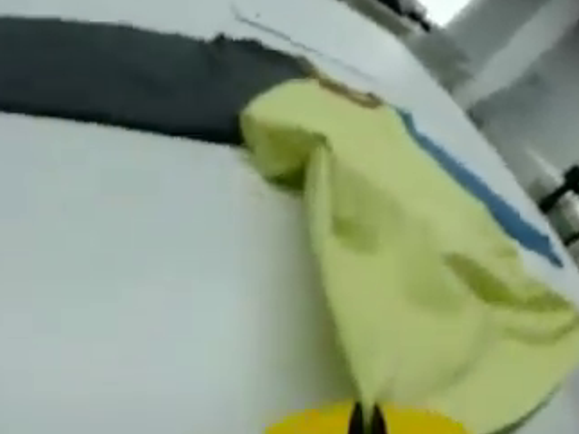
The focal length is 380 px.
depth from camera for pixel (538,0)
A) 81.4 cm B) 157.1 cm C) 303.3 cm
C
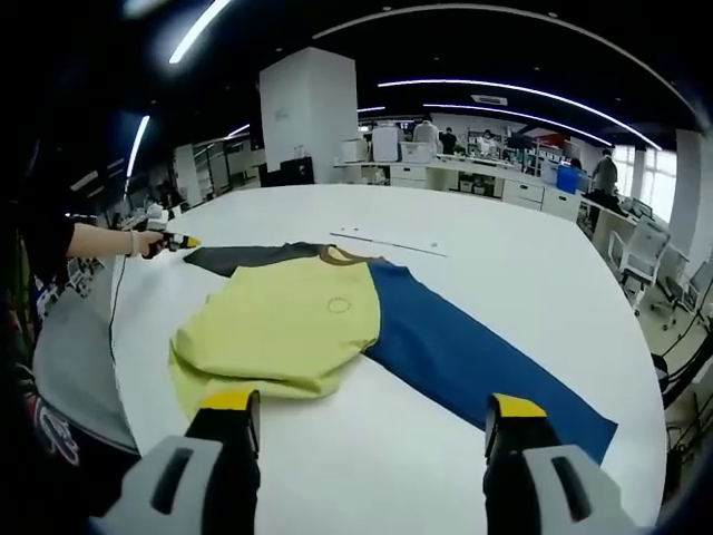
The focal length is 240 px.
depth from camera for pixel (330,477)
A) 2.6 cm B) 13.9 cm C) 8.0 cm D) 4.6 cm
B
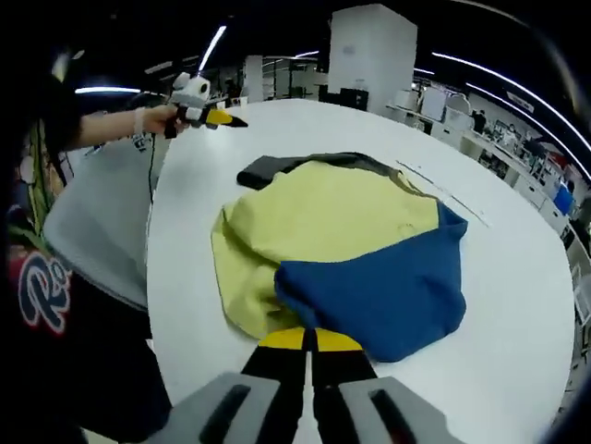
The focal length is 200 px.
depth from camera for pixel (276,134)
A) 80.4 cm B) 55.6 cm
B
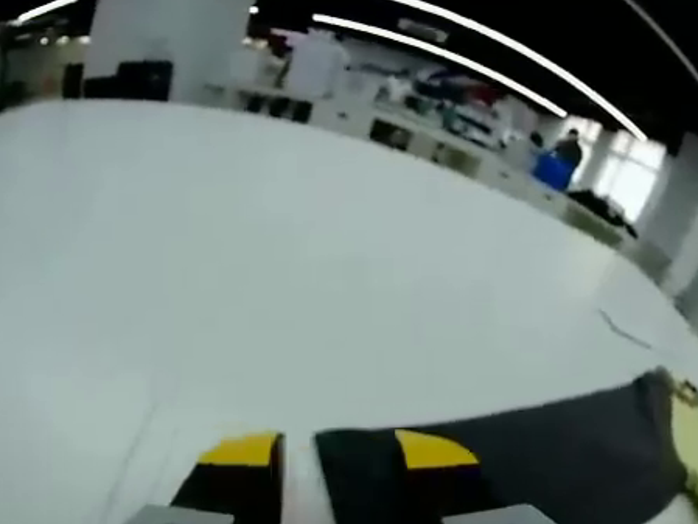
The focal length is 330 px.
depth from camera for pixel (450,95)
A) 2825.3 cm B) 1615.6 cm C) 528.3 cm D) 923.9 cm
C
